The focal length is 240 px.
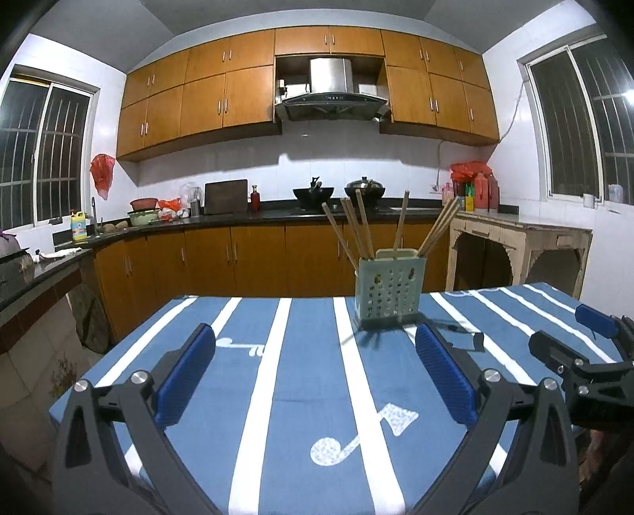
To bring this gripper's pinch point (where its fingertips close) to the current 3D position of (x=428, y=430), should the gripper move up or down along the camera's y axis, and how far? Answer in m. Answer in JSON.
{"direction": "down", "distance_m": 0.170}

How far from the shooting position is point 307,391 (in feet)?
0.996

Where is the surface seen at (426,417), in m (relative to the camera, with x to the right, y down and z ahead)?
(0.137, 0.199, 0.235)

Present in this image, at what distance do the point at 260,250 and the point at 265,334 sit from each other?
1249 millimetres

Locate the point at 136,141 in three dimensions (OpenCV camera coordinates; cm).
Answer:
(-170.2, -110.4, 162.6)

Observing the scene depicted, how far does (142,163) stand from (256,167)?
138.5cm

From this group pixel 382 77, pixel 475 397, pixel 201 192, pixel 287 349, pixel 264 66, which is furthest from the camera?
pixel 201 192

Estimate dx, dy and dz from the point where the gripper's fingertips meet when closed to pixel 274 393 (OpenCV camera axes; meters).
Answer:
(-0.058, 0.153, 0.168)

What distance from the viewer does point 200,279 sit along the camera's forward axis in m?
1.712

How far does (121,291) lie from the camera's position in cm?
130.2

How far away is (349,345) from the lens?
1.361ft

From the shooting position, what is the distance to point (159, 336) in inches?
16.01

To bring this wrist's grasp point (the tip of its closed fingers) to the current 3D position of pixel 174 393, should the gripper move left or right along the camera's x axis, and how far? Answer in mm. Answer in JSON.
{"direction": "left", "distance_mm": 53}

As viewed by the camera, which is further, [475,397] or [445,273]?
[445,273]

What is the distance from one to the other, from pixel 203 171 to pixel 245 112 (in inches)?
30.53

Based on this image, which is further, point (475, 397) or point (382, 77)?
point (382, 77)

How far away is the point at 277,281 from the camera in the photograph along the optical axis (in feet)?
5.614

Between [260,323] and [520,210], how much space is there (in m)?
2.233

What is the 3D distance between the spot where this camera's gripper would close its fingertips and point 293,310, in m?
0.438

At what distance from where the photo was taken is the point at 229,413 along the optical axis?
0.253 metres

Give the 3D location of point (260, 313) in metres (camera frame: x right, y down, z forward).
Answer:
(-0.130, 0.127, 0.540)

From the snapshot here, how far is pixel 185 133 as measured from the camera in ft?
5.362

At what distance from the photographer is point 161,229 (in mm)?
1617

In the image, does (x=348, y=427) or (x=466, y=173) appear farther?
(x=466, y=173)

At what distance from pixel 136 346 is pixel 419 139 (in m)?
2.502

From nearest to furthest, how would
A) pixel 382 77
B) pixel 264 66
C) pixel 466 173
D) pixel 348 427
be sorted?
pixel 348 427, pixel 264 66, pixel 382 77, pixel 466 173

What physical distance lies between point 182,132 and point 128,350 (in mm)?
1952
